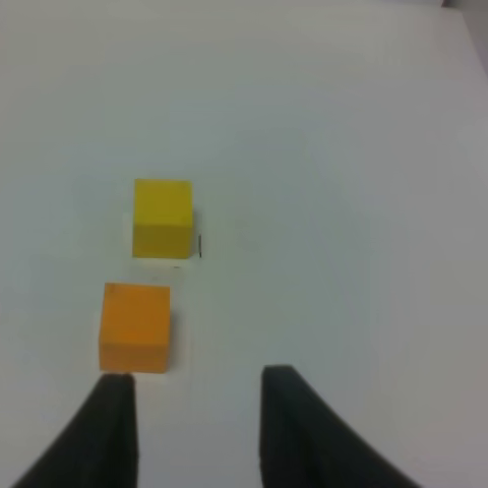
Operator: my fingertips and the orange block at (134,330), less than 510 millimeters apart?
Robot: Yes
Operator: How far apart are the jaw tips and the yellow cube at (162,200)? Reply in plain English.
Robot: Distance from the claw tips to the yellow cube at (162,200) is estimated at 31 centimeters.
